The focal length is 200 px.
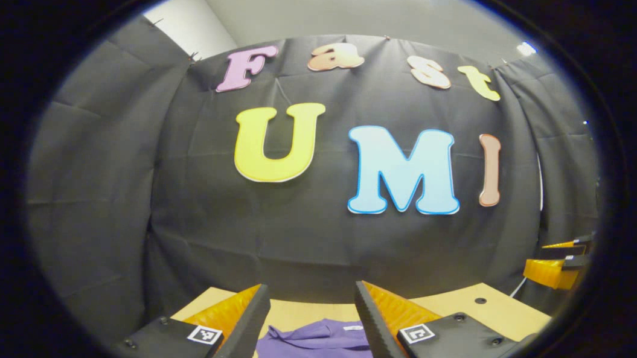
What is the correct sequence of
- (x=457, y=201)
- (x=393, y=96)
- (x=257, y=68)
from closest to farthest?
1. (x=457, y=201)
2. (x=393, y=96)
3. (x=257, y=68)

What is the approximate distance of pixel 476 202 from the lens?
1.621 feet

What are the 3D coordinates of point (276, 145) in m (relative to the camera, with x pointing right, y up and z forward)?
(-0.163, 0.152, 0.732)

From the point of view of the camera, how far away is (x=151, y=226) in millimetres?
686

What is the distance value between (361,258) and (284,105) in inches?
28.89

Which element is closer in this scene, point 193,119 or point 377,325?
point 377,325

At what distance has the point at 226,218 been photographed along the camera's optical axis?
680mm

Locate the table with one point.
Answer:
(506, 314)

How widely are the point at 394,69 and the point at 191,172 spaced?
3.461 feet

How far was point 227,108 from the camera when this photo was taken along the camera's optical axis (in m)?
0.78

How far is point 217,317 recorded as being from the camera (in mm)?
71

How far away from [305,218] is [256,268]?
301 mm

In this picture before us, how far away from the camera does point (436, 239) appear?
52.2 cm

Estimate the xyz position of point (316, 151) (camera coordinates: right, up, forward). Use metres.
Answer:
(-0.006, 0.116, 0.697)

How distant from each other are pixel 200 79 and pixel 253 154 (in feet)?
2.55

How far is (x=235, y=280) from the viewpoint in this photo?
635mm

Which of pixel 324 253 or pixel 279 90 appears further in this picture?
pixel 279 90

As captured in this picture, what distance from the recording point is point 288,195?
0.68 meters
